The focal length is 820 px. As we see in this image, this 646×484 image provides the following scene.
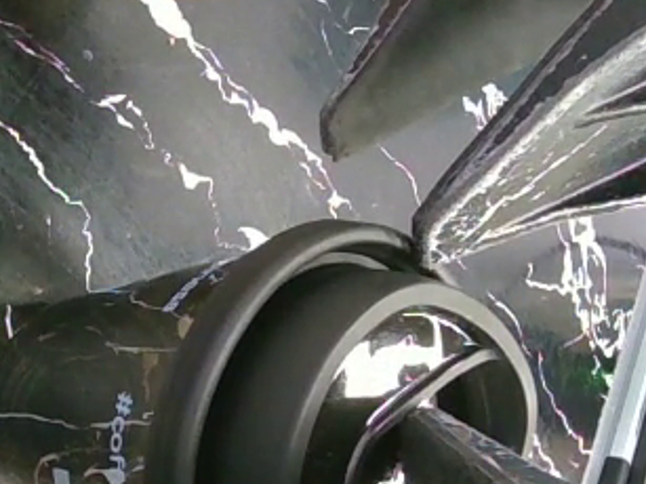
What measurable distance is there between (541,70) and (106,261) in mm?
130

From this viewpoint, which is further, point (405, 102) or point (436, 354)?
point (405, 102)

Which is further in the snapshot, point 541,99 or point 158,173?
point 158,173

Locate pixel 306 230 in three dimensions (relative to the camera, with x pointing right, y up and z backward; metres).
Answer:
(-0.003, 0.002, -0.148)

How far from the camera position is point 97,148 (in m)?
0.228

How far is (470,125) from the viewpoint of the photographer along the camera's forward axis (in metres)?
0.388

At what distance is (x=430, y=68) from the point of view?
18.3cm

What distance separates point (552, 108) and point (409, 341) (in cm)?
4.5

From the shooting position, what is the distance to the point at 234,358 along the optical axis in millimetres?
133

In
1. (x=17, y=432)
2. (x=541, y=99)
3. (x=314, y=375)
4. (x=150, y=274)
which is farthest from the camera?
(x=150, y=274)

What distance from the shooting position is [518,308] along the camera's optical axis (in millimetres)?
418

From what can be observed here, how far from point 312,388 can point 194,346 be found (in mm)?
20

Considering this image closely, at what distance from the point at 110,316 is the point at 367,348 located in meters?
0.055

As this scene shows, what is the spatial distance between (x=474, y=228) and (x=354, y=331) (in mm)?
38

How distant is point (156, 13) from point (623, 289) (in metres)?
0.369

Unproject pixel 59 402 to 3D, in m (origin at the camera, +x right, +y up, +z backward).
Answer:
(-0.053, -0.032, -0.159)

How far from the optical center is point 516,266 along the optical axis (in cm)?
41.7

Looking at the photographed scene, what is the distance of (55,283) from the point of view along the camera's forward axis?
21.4 centimetres

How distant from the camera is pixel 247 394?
12.8 centimetres

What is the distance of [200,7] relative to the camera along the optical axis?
263 millimetres

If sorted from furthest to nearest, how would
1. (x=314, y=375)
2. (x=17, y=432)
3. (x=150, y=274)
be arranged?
(x=150, y=274)
(x=17, y=432)
(x=314, y=375)

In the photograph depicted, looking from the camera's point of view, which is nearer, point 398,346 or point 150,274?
point 398,346

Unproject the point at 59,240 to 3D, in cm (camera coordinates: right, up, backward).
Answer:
(-7.1, 0.1, -21.6)
